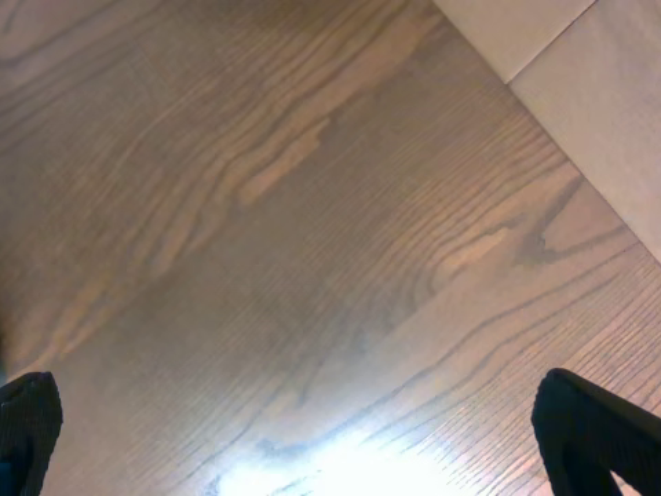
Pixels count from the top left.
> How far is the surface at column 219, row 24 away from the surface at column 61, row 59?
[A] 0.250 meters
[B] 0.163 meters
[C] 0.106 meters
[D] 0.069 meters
B
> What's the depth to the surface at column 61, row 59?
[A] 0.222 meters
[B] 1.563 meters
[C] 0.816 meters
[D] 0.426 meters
D
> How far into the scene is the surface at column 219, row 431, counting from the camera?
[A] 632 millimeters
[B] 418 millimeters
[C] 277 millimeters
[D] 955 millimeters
B
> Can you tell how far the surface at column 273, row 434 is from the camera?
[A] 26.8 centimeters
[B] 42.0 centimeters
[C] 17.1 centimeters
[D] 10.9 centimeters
B
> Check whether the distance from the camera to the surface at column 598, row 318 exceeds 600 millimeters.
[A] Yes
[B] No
B
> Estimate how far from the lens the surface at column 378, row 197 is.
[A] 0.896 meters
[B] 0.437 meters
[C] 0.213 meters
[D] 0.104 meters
B
